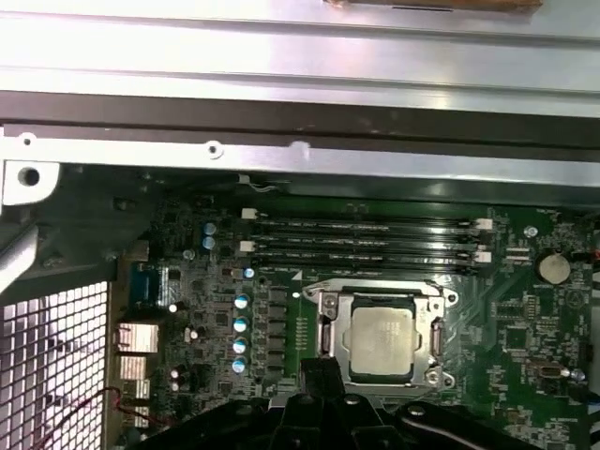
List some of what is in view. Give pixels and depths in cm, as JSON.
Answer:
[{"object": "cpu", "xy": [382, 339], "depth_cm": 23.8}]

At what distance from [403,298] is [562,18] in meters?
0.240

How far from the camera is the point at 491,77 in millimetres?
274

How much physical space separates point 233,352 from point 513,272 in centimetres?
19.4

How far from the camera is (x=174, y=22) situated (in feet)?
0.887

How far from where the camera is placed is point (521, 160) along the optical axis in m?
0.098

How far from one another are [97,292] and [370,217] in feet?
0.554

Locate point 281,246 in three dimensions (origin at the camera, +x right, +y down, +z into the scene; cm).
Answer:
(-1.1, 1.1, 24.5)

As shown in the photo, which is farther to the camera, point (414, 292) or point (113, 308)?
point (414, 292)

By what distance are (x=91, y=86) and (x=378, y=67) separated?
0.695 ft

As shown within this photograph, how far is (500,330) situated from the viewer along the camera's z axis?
0.247 metres

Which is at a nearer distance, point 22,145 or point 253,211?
point 22,145

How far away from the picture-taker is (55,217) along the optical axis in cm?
12.0

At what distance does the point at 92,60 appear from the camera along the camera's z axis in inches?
10.65

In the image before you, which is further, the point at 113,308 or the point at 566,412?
the point at 566,412

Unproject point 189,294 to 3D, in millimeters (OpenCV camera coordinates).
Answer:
(-72, 44, 246)

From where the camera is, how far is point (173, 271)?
0.246 m

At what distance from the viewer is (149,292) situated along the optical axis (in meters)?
0.242
